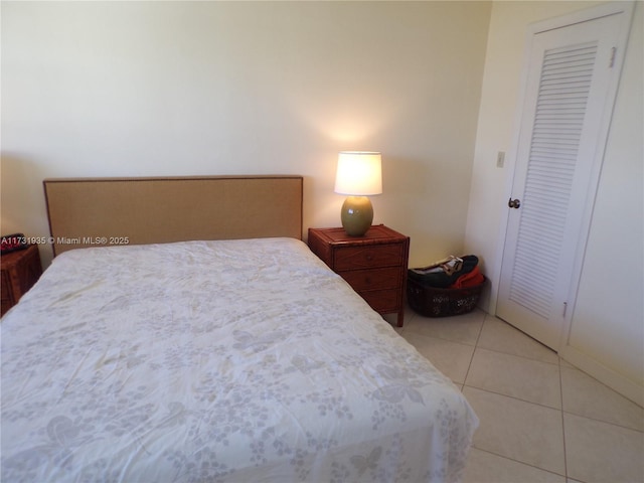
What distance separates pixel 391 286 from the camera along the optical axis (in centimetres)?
278

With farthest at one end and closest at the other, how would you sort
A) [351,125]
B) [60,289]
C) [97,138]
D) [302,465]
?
1. [351,125]
2. [97,138]
3. [60,289]
4. [302,465]

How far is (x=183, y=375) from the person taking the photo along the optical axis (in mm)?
1169

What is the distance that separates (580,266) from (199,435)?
2331mm

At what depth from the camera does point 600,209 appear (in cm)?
222

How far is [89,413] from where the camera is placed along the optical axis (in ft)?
3.31

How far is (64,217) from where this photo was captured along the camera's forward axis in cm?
233

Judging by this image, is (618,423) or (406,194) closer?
(618,423)

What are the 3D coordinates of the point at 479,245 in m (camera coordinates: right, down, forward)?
(1.26, 0.03, 3.20)

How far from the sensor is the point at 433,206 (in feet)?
10.5

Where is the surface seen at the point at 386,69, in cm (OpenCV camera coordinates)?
(46, -121, 281)

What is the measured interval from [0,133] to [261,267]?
165 centimetres

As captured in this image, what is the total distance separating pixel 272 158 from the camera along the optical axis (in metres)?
2.70

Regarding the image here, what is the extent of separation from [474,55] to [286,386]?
2848 mm

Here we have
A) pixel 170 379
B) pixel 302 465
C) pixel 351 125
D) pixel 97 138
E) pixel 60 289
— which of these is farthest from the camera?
pixel 351 125

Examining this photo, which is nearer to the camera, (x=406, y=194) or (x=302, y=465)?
(x=302, y=465)

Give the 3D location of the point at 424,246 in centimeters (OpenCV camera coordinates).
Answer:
(84, 4, 329)

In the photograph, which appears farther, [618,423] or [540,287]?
[540,287]

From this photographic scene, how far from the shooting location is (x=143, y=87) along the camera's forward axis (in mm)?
2373

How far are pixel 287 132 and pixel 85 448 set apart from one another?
218 centimetres

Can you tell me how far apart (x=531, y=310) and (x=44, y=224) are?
319cm

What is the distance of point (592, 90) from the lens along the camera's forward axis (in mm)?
2213

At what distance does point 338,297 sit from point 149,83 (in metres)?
1.74
